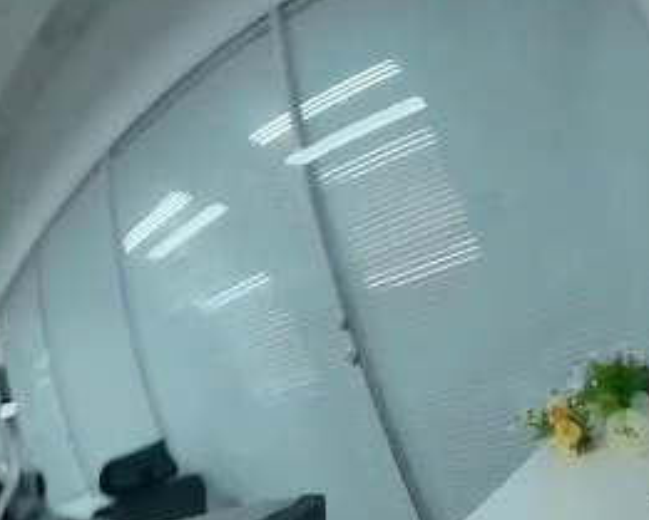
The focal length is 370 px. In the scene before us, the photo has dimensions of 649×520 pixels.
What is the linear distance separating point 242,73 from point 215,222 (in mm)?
601

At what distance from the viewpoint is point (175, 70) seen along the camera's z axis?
6.011 ft

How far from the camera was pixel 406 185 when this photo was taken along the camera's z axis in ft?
3.651

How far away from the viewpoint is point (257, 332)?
1.378 metres

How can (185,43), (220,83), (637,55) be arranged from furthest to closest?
(185,43) > (220,83) > (637,55)

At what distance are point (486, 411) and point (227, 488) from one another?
1152 millimetres

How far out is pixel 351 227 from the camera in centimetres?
120.8

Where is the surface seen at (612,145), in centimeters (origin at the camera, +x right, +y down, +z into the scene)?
(72.1, -34.0, 78.0)

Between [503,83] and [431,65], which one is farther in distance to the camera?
[431,65]

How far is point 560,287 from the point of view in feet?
2.730

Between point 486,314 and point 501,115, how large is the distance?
57.7 cm

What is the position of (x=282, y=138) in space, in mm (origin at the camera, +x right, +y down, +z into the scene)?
(-160, -425, 1391)

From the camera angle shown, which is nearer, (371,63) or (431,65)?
(431,65)

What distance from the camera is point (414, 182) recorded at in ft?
3.611

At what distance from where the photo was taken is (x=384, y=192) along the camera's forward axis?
3.784ft

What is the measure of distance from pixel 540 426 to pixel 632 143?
785 millimetres

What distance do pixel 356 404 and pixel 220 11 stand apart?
178.9 centimetres

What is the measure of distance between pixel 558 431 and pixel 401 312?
605mm

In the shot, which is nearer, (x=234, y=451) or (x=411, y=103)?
(x=411, y=103)

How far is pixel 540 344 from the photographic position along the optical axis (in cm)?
84.9

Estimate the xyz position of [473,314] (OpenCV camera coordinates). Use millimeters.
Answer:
(398, 147, 963)

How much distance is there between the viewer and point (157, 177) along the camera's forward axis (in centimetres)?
180.2

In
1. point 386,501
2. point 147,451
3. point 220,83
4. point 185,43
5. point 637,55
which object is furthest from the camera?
point 185,43
